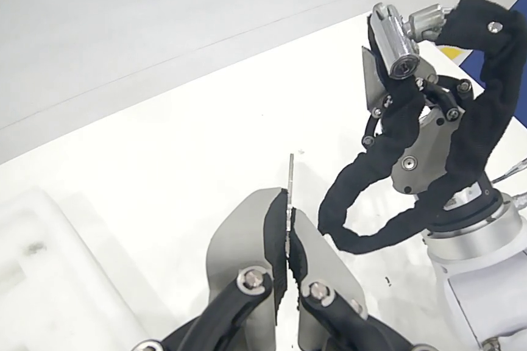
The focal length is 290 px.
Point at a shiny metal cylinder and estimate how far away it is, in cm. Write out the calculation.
Pixel: (398, 51)
Edge pixels: (377, 46), (406, 34)
Size in pixels = √((406 − 377)² + (46 − 34)²) = 31 px
Physical size ≈ 1.7 cm
Depth = focal length × physical size / size in pixels = 290 × 1.7 / 31 = 15.9 cm
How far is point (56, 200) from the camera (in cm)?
30.5
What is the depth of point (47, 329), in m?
0.228
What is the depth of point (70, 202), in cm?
30.8
